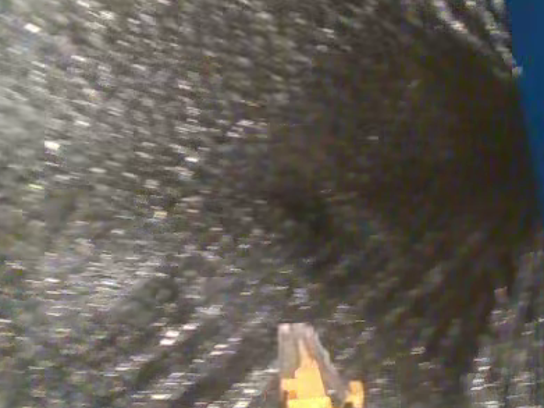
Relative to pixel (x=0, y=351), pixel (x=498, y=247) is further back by 5.6cm.
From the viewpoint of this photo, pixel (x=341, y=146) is 33.4cm away.
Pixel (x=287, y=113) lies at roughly 33.0cm from the camera.
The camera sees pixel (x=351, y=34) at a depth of 34.1cm.
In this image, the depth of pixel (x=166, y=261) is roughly 30.9cm.
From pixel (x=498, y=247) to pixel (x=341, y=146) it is 7.9cm.
